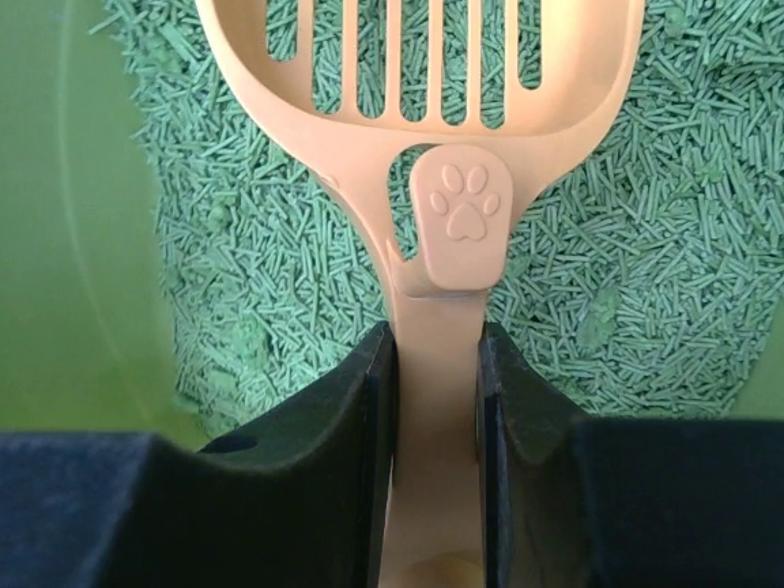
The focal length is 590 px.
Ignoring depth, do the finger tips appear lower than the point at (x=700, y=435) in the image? no
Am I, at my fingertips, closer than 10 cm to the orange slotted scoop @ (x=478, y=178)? yes
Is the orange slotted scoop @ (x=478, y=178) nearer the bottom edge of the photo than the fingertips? no
